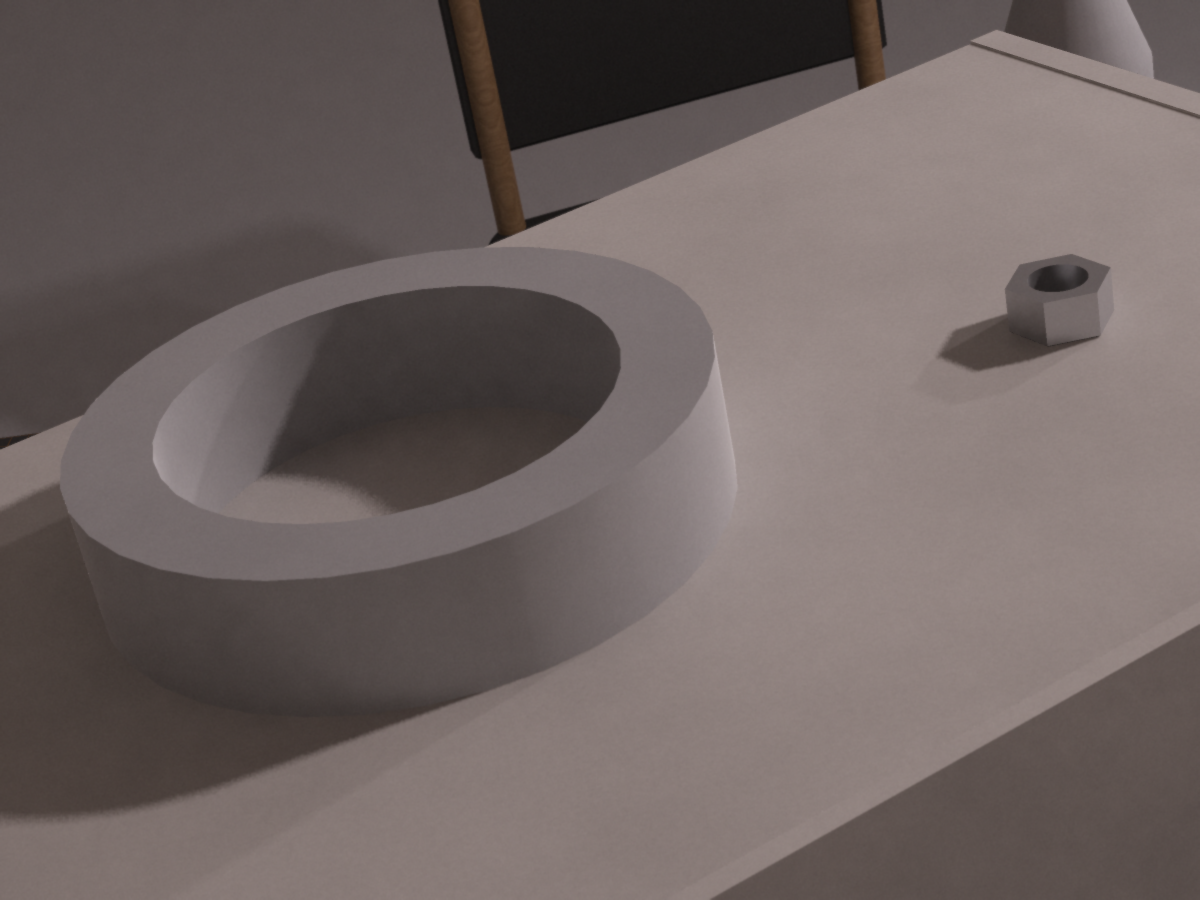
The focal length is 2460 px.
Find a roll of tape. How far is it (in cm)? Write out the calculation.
Location: (424, 569)
Edge pixels: (84, 560), (724, 404)
Size in pixels = √((724 − 84)² + (560 − 404)²) = 659 px
Real size ≈ 10.1 cm
Distance = focal length × real size ÷ size in pixels = 2460 × 10.1 ÷ 659 = 37.7 cm
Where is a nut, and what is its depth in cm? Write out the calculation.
Location: (1059, 300)
Edge pixels: (1007, 306), (1112, 294)
Size in pixels = √((1112 − 1007)² + (306 − 294)²) = 106 px
Real size ≈ 1.8 cm
Distance = focal length × real size ÷ size in pixels = 2460 × 1.8 ÷ 106 = 41.8 cm
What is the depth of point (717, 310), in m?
0.452
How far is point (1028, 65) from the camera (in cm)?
52.7
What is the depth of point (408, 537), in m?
0.352
